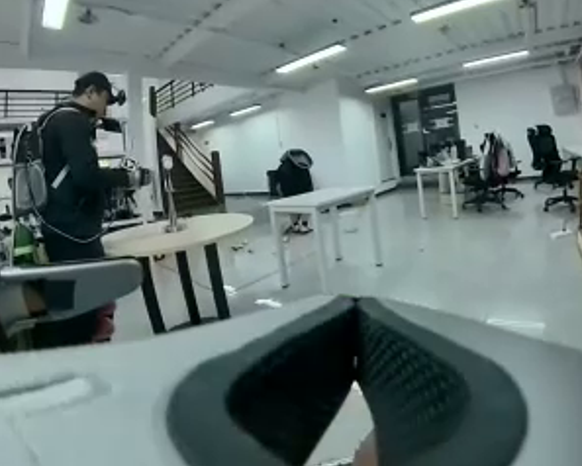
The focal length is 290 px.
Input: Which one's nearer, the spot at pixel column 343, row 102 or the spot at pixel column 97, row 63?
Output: The spot at pixel column 97, row 63
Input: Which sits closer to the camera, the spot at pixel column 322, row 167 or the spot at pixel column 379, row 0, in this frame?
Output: The spot at pixel column 379, row 0
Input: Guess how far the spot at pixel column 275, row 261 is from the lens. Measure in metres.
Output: ~3.36 m
